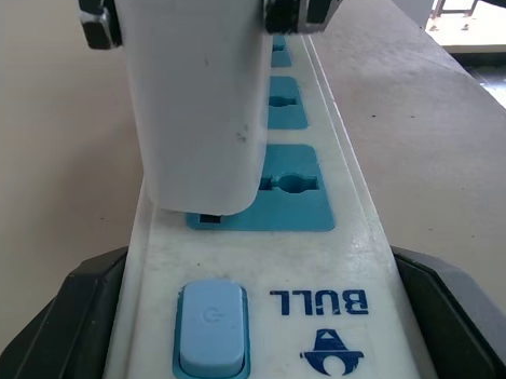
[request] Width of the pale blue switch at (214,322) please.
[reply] around 1.1 centimeters
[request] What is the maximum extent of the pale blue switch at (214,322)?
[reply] around 1.8 centimeters
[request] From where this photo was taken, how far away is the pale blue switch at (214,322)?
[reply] around 7.5 centimeters
